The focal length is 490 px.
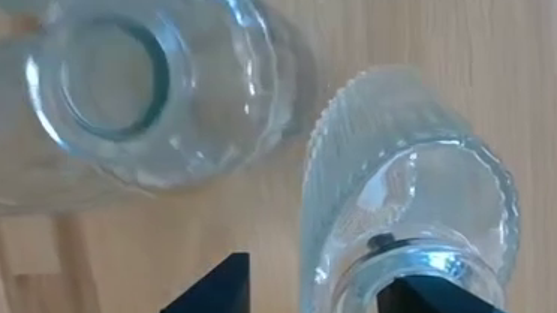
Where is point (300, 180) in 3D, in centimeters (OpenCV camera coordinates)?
(0.9, 1.0, 20.5)

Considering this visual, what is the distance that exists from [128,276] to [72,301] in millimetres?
72

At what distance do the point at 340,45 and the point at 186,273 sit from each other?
123 mm

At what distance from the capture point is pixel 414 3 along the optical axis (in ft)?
0.687

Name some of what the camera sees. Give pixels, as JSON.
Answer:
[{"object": "small ribbed clear vase", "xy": [415, 225]}]

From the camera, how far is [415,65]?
0.213 m

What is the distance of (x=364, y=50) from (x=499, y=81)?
5.9cm

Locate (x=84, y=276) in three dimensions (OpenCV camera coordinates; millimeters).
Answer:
(-111, 69, 271)

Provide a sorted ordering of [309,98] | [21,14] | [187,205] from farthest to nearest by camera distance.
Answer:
1. [21,14]
2. [187,205]
3. [309,98]

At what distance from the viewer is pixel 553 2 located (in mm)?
203

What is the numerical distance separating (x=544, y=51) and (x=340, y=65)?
85 mm

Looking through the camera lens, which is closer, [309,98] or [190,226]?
[309,98]

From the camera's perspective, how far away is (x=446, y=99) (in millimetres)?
212

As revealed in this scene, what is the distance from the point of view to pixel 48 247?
0.274 meters

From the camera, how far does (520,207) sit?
0.214m

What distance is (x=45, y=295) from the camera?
279 millimetres

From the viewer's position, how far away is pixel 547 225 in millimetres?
214

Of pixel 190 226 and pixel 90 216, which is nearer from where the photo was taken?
pixel 190 226
